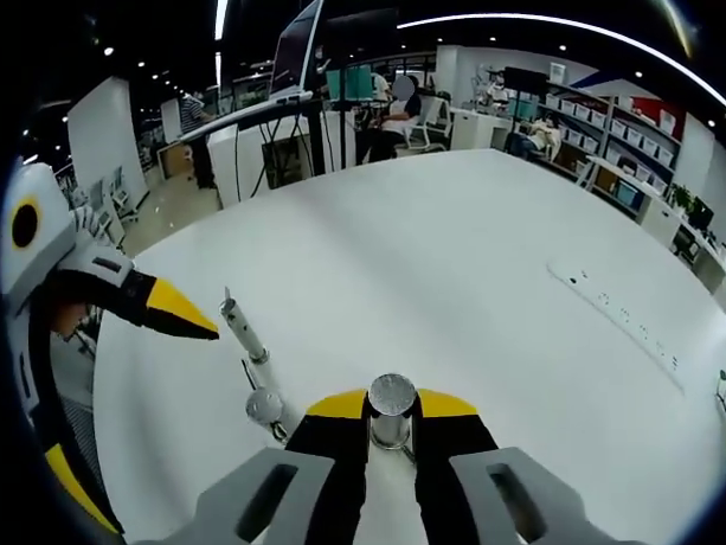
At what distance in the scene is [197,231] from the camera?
0.365 m

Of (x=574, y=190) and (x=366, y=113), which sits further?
(x=366, y=113)

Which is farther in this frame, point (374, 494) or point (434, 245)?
point (434, 245)

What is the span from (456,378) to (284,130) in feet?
6.461

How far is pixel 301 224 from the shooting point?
35.0cm

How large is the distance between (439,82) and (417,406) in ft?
18.432

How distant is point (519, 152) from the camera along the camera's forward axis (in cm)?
269.4

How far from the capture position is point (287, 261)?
28.7cm

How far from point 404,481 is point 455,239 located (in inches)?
11.01

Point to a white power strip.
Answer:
[611,303]

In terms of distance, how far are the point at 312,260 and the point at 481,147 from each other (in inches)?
130.57

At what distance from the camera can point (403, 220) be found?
348mm

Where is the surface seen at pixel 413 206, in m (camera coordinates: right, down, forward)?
(0.080, -0.105, 0.384)

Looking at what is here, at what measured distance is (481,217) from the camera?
14.20 inches

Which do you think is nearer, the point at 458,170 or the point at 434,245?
the point at 434,245

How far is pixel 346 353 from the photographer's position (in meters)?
0.193

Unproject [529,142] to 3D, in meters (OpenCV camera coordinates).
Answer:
(2.283, -1.844, 2.573)

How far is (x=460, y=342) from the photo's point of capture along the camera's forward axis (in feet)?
0.639
